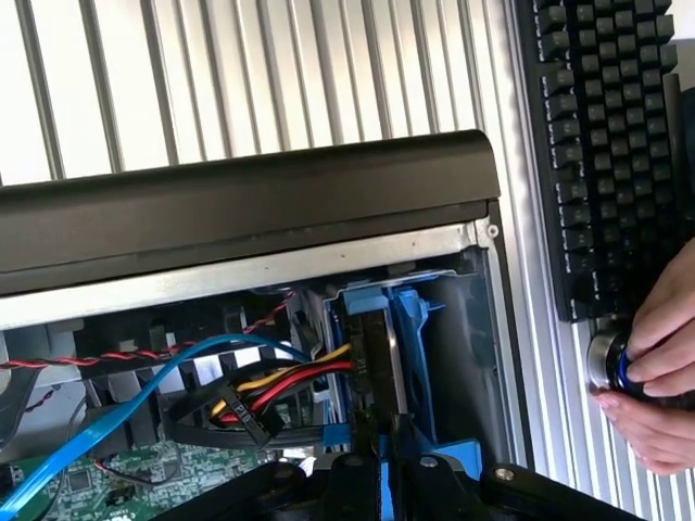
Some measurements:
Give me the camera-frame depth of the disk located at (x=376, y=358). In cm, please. 18.0 centimeters
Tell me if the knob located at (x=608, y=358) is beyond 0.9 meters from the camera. no
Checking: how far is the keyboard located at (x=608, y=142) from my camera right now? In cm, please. 33.6 centimeters
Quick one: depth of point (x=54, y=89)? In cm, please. 29.4 centimeters
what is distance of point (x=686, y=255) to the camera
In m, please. 0.296 meters
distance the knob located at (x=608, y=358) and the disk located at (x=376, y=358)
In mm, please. 273 millimeters
